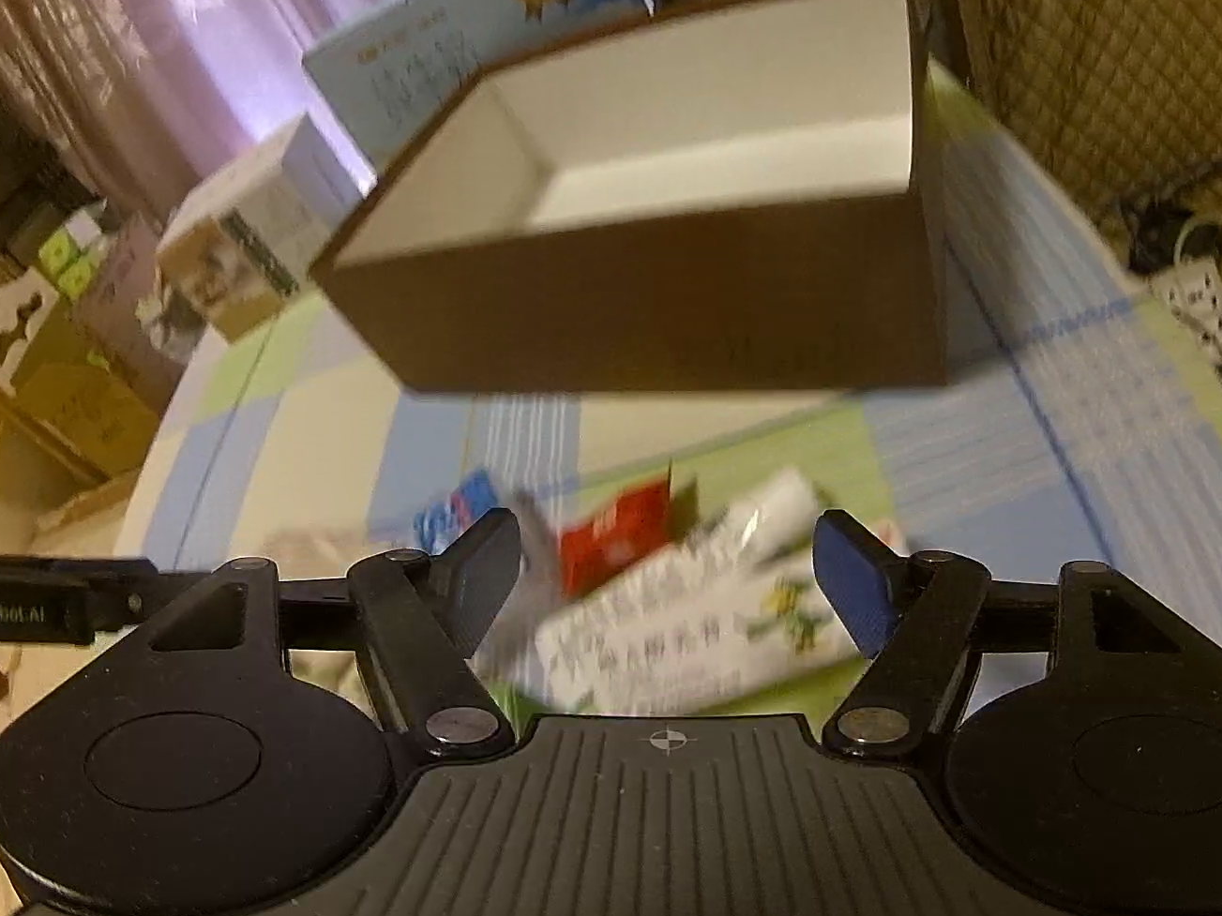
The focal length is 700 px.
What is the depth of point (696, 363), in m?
0.340
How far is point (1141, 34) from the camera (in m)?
0.557
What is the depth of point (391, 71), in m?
0.508
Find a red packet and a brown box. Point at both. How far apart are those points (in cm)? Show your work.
Red packet: at (629, 529), depth ~ 29.1 cm
Brown box: at (749, 212), depth ~ 25.7 cm
Offset in the image plane ~ 13.5 cm
Depth offset = 29.1 - 25.7 = 3.4 cm
Distance = sqrt(offset in the image plane**2 + depth offset**2) = sqrt(13.5**2 + 3.4**2) = 13.9 cm
